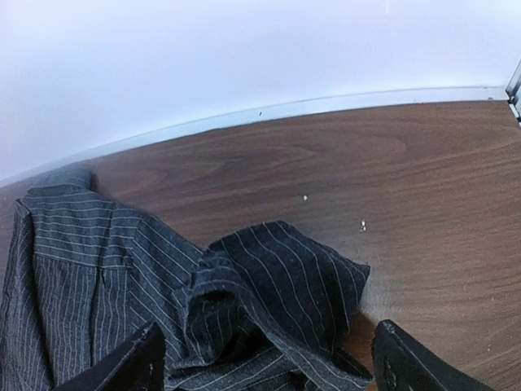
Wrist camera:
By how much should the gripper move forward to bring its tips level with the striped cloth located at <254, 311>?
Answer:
0.031 meters
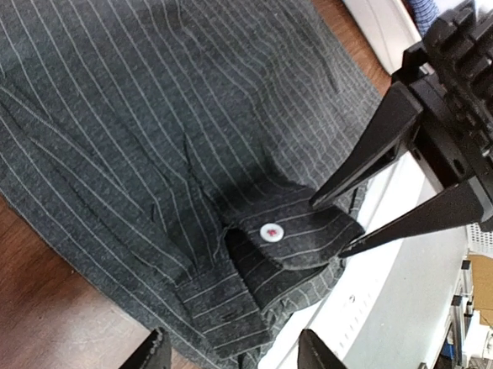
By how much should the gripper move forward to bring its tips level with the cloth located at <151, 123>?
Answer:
0.101 meters
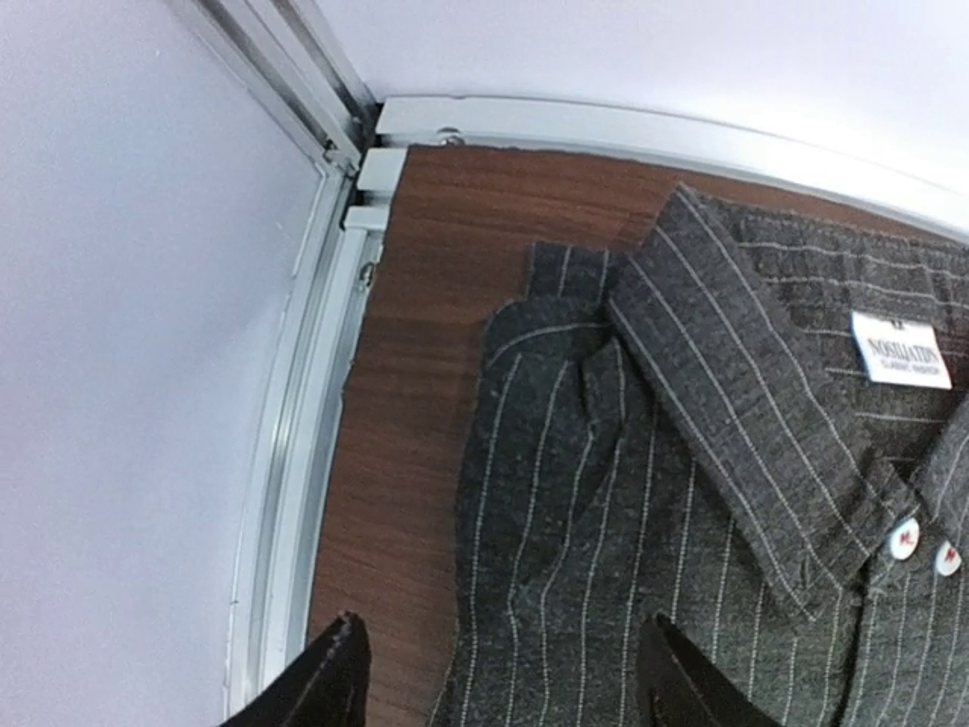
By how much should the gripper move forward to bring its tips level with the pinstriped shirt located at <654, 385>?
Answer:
0.047 meters
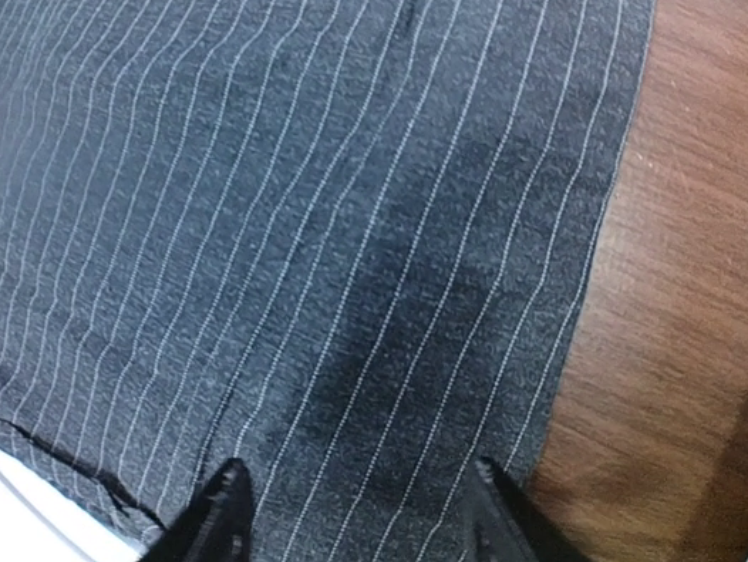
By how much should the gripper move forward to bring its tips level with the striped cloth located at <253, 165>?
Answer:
0.077 meters
